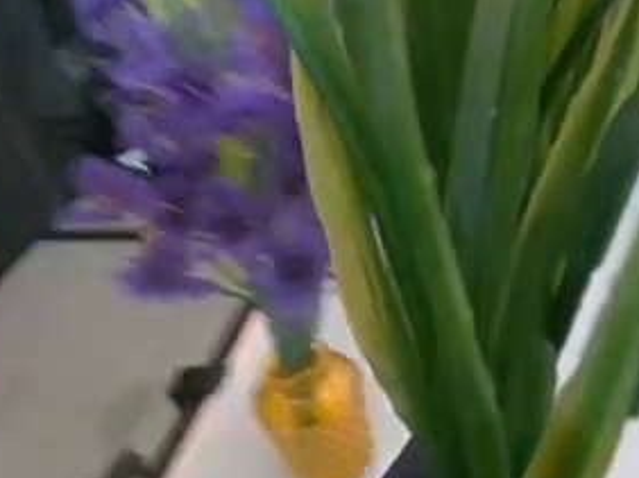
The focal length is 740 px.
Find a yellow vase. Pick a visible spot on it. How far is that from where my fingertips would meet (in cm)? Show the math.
Where the fingertips would meet: at (476, 459), depth ≈ 10.9 cm
Yellow vase: at (313, 399), depth ≈ 46.6 cm
Forward = object depth − fingertip depth = 46.6 − 10.9 = 35.7 cm
Right of the fingertips ≈ -6.9 cm
Down from the fingertips ≈ 2.3 cm
Total distance = √(forward² + right² + down²) = √(35.7² + (-6.9)² + 2.3²) = 36.4 cm
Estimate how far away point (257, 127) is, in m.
0.230
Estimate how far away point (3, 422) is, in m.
1.925
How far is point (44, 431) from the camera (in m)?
1.865
